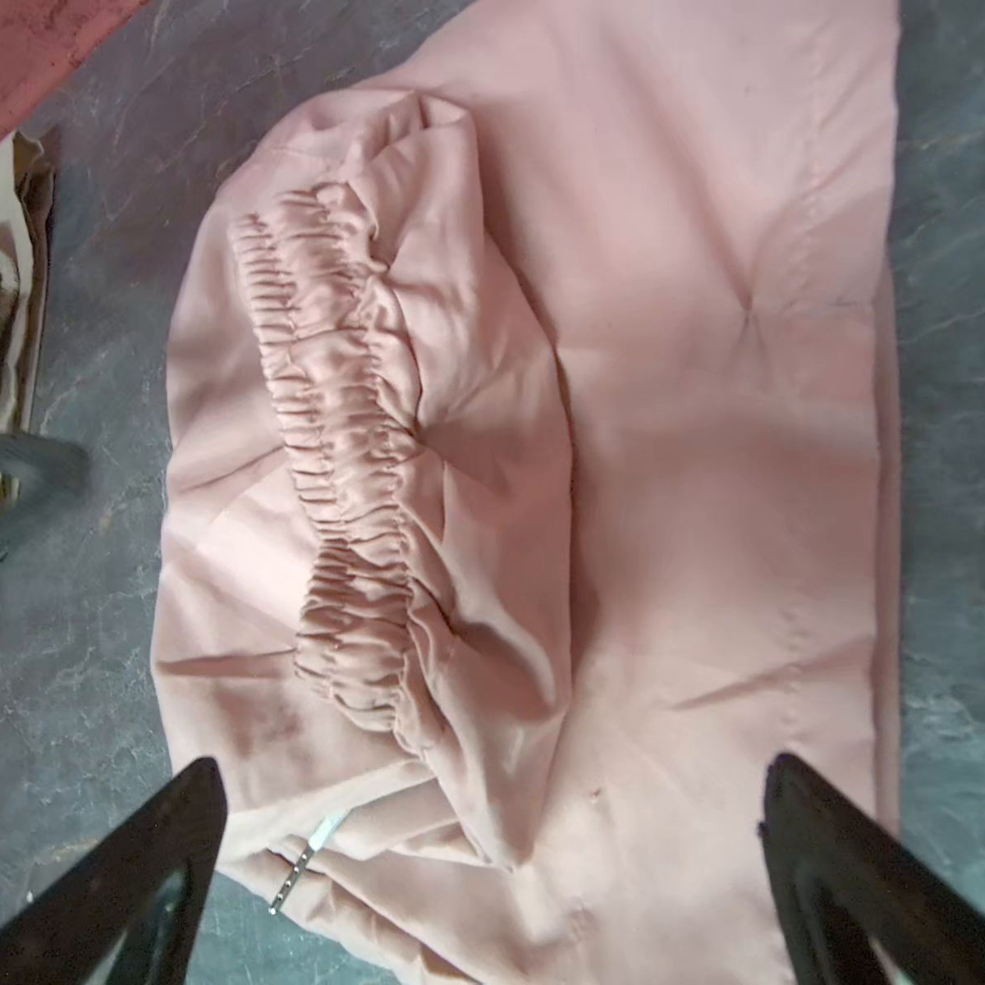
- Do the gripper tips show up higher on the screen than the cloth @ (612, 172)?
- no
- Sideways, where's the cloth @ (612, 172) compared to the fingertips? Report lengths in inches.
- 1.7 in to the right
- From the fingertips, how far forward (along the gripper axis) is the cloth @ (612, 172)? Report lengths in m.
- roughly 0.140 m
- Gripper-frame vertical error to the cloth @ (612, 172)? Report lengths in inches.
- 3.5 in up
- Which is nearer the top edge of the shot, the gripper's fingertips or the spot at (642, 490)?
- the spot at (642, 490)
